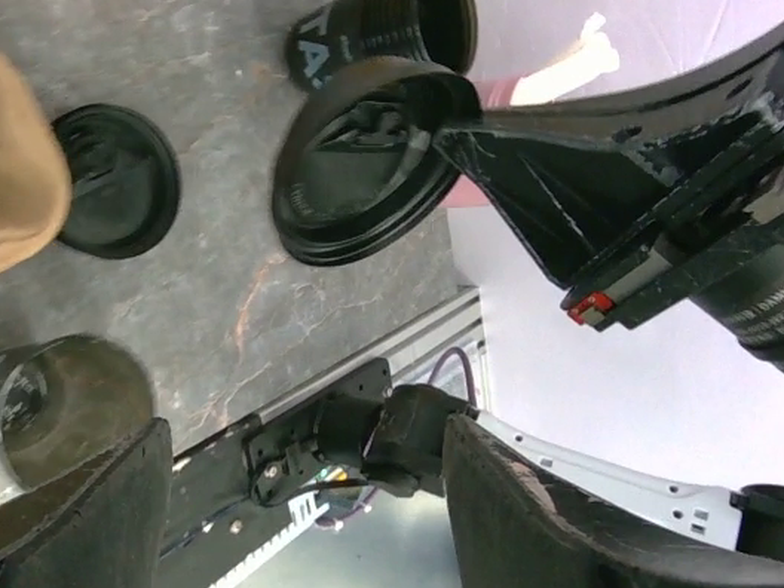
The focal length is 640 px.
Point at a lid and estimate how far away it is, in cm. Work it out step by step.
Location: (121, 158)
Endpoints: (115, 106), (121, 259)
Size in the image = √((121 − 115)² + (259 − 106)²) = 153 px
True size ≈ 9.3 cm
Depth = focal length × true size ÷ size in the image = 640 × 9.3 ÷ 153 = 38.9 cm
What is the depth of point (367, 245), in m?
0.279
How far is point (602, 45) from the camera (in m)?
0.505
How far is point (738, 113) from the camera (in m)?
0.170
